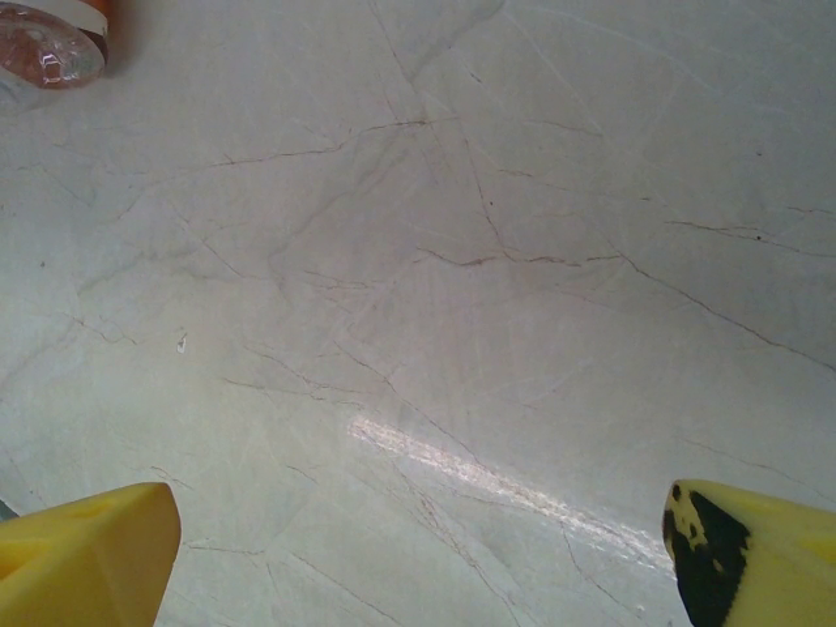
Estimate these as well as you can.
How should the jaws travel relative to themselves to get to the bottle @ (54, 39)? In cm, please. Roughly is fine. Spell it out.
Left seventeen centimetres, up eight centimetres, forward twenty centimetres
